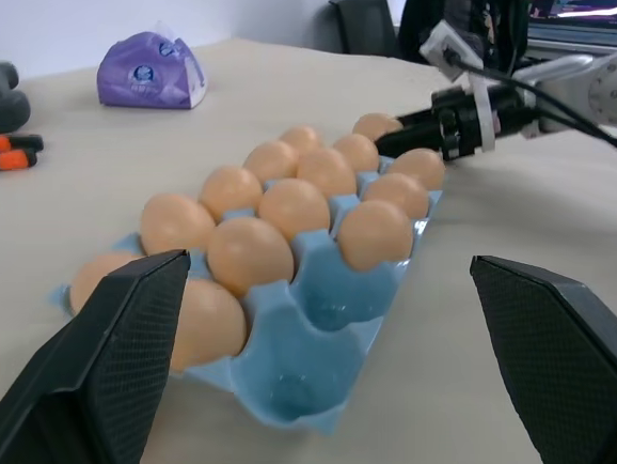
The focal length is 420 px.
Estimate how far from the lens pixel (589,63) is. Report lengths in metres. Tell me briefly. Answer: From the lens, pixel (589,63) is about 0.332m away.
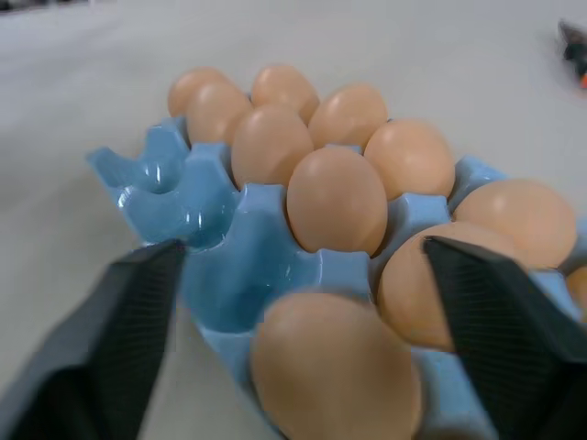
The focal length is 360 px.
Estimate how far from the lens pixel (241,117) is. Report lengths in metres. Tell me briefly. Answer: From the lens, pixel (241,117) is about 0.206m away.
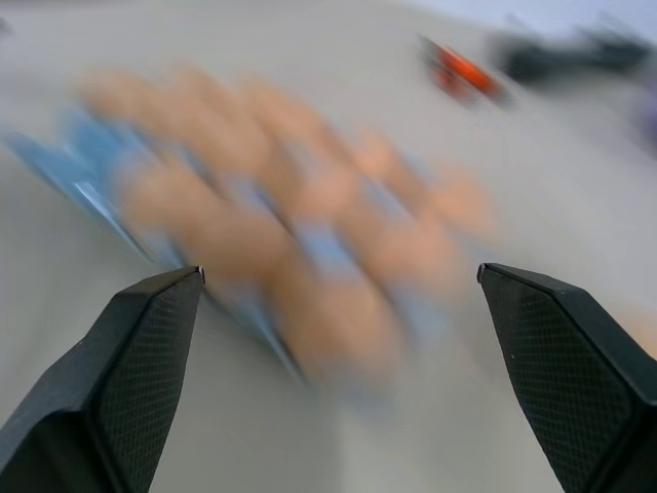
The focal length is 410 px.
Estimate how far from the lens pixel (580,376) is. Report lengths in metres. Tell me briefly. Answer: From the lens, pixel (580,376) is about 0.064m away.
